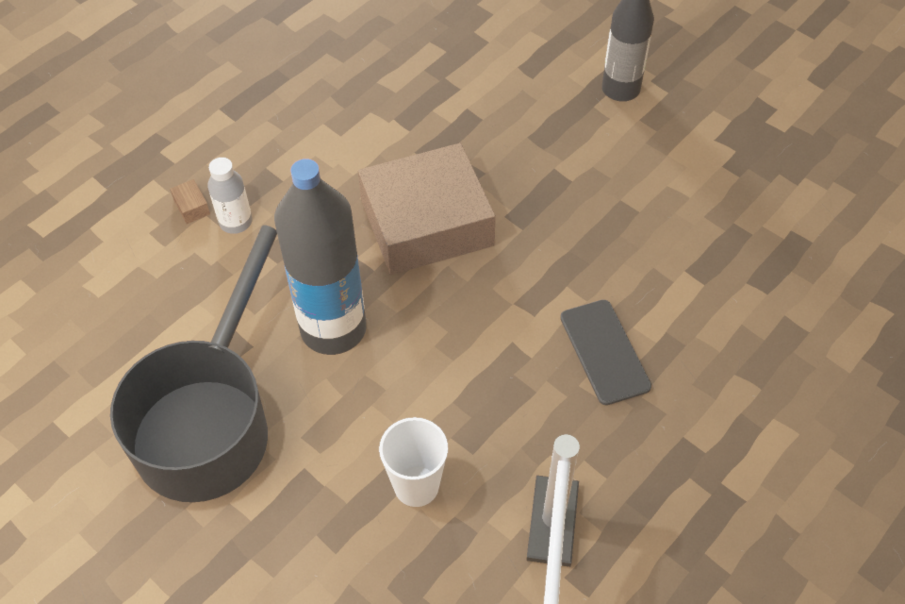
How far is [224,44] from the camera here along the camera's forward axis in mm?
1713

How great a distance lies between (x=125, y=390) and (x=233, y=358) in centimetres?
13.0

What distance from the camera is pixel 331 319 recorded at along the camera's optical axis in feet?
4.329

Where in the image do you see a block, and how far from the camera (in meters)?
(189, 201), 1.500 meters

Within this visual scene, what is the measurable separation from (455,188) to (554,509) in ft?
1.754

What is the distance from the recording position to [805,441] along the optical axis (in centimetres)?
131.4

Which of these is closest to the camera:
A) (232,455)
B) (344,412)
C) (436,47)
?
(232,455)

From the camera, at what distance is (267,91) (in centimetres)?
165.5

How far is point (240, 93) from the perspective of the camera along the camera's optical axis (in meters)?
1.652

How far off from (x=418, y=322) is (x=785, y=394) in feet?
1.568

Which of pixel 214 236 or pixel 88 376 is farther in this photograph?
pixel 214 236

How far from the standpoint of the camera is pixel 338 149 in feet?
5.204

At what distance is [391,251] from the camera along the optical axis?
1415 millimetres

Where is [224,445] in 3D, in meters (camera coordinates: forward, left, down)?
(1.310, 0.278, 0.176)

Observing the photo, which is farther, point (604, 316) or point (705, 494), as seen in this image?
point (604, 316)

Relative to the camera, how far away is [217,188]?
4.684 ft

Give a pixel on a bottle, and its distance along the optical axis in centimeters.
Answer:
(320, 261), 122.1 centimeters

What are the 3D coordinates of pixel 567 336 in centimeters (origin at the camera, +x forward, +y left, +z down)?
(140.1, -15.0, 4.5)

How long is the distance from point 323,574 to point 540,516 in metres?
0.257
